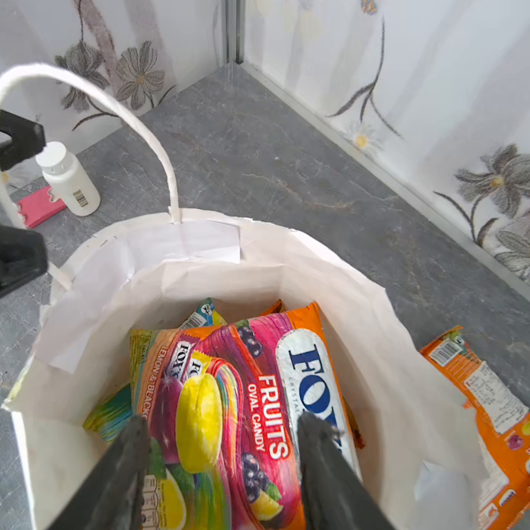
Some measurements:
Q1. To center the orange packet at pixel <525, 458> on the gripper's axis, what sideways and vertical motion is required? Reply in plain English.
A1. Aligning the claw with the orange packet at pixel <525, 458> in the tool frame takes 319 mm to the right and 247 mm down.

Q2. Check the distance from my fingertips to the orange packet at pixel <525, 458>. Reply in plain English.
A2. The orange packet at pixel <525, 458> sits 428 mm from the gripper's fingertips.

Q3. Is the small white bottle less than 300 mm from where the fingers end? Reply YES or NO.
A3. NO

